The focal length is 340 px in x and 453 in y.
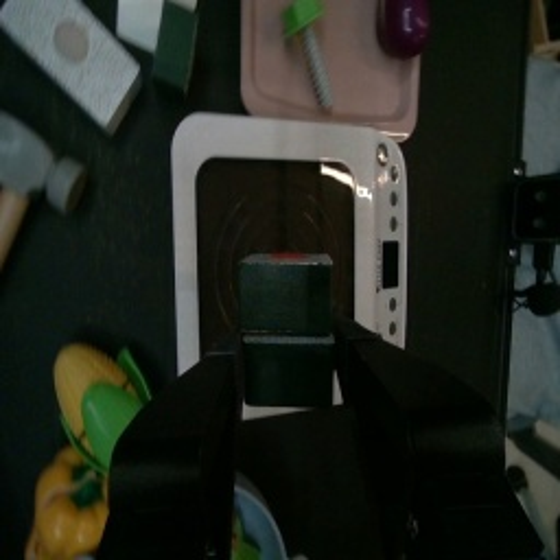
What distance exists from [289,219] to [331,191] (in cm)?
3.3

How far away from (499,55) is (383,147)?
0.144 m

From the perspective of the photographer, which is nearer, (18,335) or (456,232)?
(18,335)

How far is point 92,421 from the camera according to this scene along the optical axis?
0.189 m

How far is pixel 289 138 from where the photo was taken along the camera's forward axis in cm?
22.0

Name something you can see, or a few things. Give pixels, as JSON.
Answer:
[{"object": "block", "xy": [285, 333]}]

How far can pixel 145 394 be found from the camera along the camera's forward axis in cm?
21.2

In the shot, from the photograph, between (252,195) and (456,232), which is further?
(456,232)

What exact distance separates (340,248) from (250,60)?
0.371ft

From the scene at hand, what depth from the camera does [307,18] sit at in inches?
8.70

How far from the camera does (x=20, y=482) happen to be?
21.8 centimetres

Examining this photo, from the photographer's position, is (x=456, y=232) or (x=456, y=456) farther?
(x=456, y=232)

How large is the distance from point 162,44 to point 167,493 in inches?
7.29

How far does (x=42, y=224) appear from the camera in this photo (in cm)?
20.8

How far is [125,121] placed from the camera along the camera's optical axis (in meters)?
0.216

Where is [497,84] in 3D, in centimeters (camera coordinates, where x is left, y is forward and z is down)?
(-18.7, 29.3, -12.9)

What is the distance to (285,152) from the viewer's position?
0.722 ft

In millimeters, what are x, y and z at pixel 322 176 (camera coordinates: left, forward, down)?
(-28, 231, -54)
